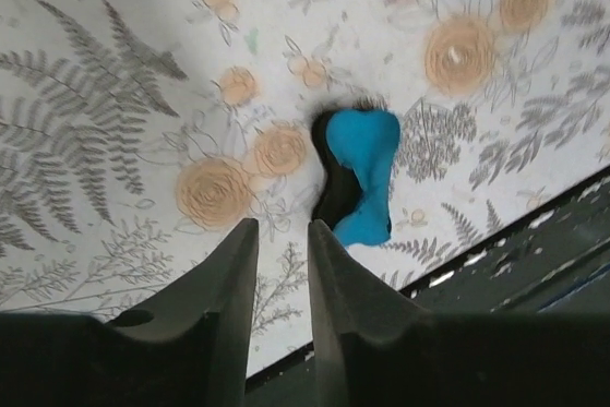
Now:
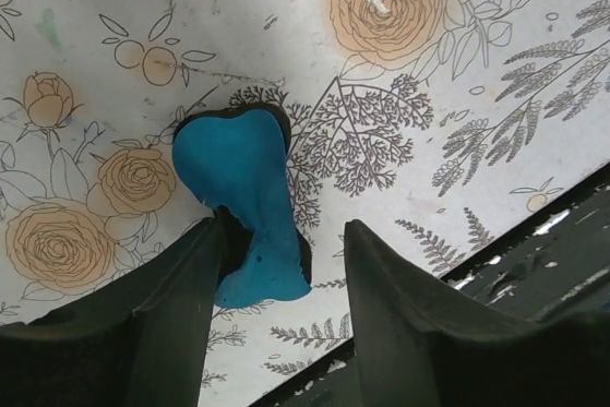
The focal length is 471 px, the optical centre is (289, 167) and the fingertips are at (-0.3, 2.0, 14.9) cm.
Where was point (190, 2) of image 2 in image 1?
[343, 38]
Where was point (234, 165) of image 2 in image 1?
[359, 144]
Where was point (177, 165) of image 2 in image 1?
[324, 139]
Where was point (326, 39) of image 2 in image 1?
[420, 74]
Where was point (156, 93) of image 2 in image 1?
[307, 92]
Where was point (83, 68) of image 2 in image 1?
[266, 69]
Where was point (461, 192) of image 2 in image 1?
[486, 189]
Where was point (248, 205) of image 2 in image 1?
[362, 173]
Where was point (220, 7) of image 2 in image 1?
[360, 43]
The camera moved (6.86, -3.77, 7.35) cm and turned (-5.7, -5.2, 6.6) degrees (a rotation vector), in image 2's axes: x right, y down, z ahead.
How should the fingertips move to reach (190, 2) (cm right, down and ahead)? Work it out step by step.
Match in image 1: (343, 38)
Lens distortion: small
Corrected for the turn = (343, 38) rotated by (5.7, 5.2, -6.6) degrees = (371, -24)
Parallax in x = 371 - 190 = 181 px
Pixels from centre = 371 - 289 = 82 px
Depth = (focal length * move right - pixels from centre * move ahead) / parallax = (471 * 6.86 - 82 * 7.35) / 181 = (3231.06 - 602.7) / 181 = 2628.36 / 181 = 14.5 cm
Right of the camera = (x - centre x) * depth / focal length = (190 - 289) * 14.5 / 471 = -3.0 cm
Down from the camera = (y - centre y) * depth / focal length = (2 - 167) * 14.5 / 471 = -5.1 cm
Offset = (right, down, depth) - fingertips = (-3.0, -5.1, 14.5) - (-0.3, 2.0, 14.9) = (-2.7, -7.1, -0.4) cm
Between the fingers? no
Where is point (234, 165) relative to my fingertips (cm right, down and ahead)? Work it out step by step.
Match in image 1: (359, 144)
Lens distortion: small
Corrected for the turn = (359, 144) rotated by (5.7, 5.2, -6.6) degrees = (398, 85)
Parallax in x = 398 - 234 = 164 px
Pixels from centre = 398 - 289 = 109 px
Depth = (focal length * move right - pixels from centre * move ahead) / parallax = (471 * 6.86 - 109 * 7.35) / 164 = (3231.06 - 801.15) / 164 = 2429.91 / 164 = 14.8 cm
Right of the camera = (x - centre x) * depth / focal length = (234 - 289) * 14.8 / 471 = -1.7 cm
Down from the camera = (y - centre y) * depth / focal length = (165 - 167) * 14.8 / 471 = -0.1 cm
Offset = (right, down, depth) - fingertips = (-1.7, -0.1, 14.8) - (-0.3, 2.0, 14.9) = (-1.4, -2.1, -0.1) cm
Between the fingers? maybe
